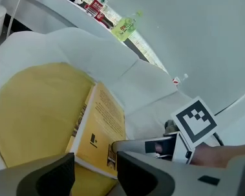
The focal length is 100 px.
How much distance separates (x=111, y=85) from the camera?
397 mm

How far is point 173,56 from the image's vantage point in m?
0.754

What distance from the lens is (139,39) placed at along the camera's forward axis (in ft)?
2.257

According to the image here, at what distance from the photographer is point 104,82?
1.232 feet

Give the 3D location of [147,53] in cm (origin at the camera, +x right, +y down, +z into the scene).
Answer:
(20.8, -34.5, 77.0)

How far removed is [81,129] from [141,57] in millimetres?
818

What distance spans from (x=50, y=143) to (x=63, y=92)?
124 mm

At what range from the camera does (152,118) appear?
373mm

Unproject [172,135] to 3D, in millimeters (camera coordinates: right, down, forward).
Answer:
(84, 59, 154)

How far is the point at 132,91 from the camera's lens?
16.46 inches

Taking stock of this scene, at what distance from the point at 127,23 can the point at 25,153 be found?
2.121 ft

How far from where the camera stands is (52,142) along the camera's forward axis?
0.413 ft

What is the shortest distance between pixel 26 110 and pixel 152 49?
32.65 inches

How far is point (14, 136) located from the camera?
0.259 ft

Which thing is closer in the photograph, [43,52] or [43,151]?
[43,151]

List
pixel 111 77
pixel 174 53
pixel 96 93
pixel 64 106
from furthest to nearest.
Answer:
pixel 174 53, pixel 111 77, pixel 96 93, pixel 64 106

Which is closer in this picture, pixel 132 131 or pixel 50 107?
pixel 50 107

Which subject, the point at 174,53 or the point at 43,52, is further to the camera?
the point at 174,53

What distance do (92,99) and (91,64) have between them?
0.184m

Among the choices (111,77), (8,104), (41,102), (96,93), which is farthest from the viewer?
(111,77)

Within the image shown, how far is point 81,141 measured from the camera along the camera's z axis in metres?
0.133

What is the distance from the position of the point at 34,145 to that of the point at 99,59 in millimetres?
353

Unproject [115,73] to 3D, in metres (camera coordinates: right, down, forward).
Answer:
(-0.027, -0.103, 0.408)
